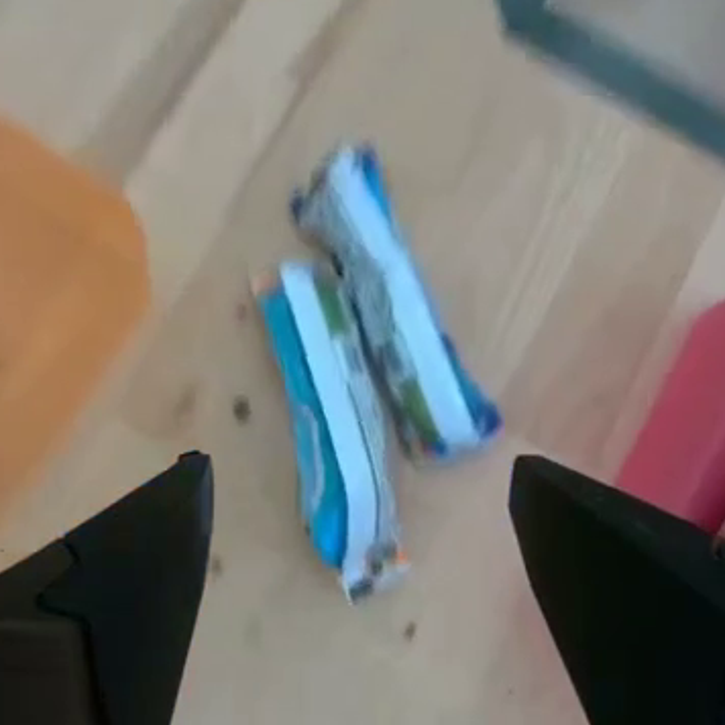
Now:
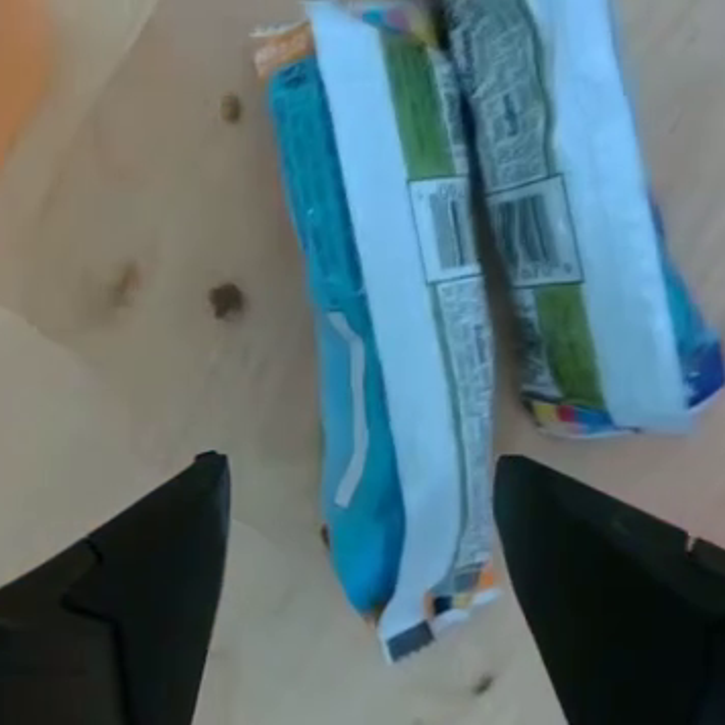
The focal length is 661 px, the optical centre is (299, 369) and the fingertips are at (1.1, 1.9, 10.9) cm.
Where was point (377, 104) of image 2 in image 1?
[313, 305]
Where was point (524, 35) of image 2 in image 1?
[374, 272]
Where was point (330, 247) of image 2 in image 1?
[297, 373]
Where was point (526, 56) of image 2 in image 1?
[376, 280]
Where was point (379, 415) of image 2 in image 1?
[329, 453]
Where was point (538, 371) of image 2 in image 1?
[408, 427]
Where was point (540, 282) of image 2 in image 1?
[399, 380]
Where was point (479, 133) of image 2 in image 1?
[362, 315]
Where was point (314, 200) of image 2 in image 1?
[287, 351]
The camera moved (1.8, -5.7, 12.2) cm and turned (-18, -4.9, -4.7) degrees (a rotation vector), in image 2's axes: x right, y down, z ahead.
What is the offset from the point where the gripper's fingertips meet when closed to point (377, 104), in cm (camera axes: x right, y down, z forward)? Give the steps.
Same point in image 1: (313, 305)
Lens distortion: small, but the point shifts too little to triangulate reliably
Depth by eye ≈ 12.3 cm
Right of the camera = (x - centre x) * depth / focal length = (377 - 299) * 12.3 / 661 = 1.5 cm
Down from the camera = (y - centre y) * depth / focal length = (104 - 369) * 12.3 / 661 = -4.9 cm
Offset = (right, down, depth) - fingertips = (1.5, -4.9, 12.3) - (1.1, 1.9, 10.9) = (0.4, -6.8, 1.4) cm
Between the fingers? no
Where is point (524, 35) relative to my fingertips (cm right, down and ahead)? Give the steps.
Same point in image 1: (374, 272)
Lens distortion: small
Corrected for the turn = (374, 272) rotated by (18, 4.9, 4.7) degrees = (461, 49)
Shift in x = 461 - 524 = -63 px
Pixels from centre = 461 - 299 = 162 px
Depth = (focal length * move right - pixels from centre * move ahead) / shift = (661 * 1.8 - 162 * 12.2) / (-63) = (1189.8 - 1976.4) / (-63) = -786.6 / (-63) = 12.5 cm
Right of the camera = (x - centre x) * depth / focal length = (524 - 299) * 12.5 / 661 = 4.3 cm
Down from the camera = (y - centre y) * depth / focal length = (35 - 369) * 12.5 / 661 = -6.3 cm
Offset = (right, down, depth) - fingertips = (4.3, -6.3, 12.5) - (1.1, 1.9, 10.9) = (3.2, -8.2, 1.6) cm
Between the fingers? no
